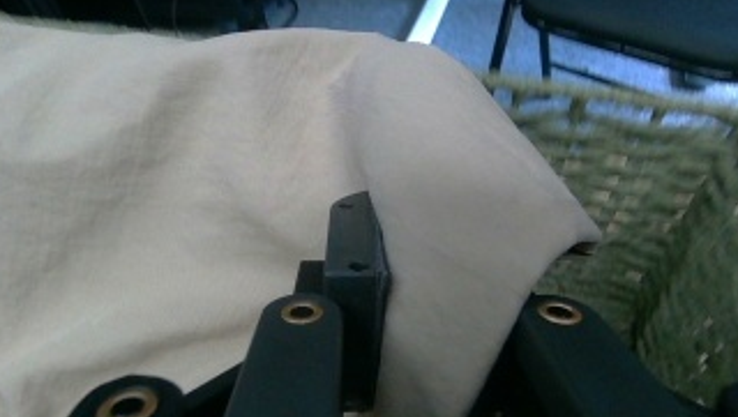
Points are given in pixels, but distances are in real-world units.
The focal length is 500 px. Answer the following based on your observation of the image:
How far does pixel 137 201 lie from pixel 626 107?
170 millimetres

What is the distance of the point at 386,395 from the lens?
0.079 metres

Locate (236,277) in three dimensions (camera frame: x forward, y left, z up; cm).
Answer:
(14.1, 3.8, -2.0)

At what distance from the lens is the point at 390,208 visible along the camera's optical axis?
9.0 cm

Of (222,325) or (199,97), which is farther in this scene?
(199,97)

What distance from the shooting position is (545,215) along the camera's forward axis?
8.6 cm

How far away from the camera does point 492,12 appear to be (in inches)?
64.04

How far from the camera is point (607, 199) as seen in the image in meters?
0.209

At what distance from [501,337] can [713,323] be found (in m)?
0.125

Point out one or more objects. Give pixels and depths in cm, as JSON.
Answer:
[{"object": "cloth", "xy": [153, 167], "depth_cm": 15.7}]

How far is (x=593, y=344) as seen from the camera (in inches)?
2.65

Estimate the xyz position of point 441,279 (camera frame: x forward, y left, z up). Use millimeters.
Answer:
(81, -12, -12)

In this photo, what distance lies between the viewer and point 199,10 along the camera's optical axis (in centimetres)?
143.9

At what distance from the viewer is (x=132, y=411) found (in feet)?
0.193

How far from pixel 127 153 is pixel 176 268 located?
4.1 centimetres

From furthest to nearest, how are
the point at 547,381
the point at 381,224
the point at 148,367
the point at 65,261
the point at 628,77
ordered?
the point at 628,77, the point at 65,261, the point at 148,367, the point at 381,224, the point at 547,381

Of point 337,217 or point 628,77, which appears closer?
point 337,217

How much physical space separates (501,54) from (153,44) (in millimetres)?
854
